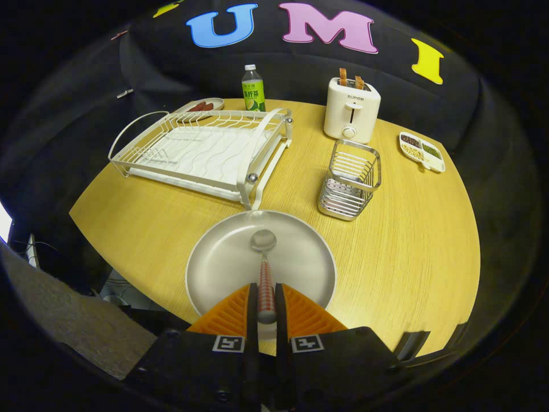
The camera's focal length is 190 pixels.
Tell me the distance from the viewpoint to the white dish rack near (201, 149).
0.414 metres.
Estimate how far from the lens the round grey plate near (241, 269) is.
0.241 metres.
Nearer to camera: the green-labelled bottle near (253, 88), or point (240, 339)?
Point (240, 339).
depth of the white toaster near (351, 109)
0.335 metres.
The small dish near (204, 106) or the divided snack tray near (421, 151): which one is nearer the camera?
The divided snack tray.
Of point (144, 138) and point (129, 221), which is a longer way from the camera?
Point (144, 138).
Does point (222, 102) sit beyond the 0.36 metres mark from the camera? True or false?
True.
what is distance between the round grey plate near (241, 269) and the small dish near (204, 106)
0.683 metres.
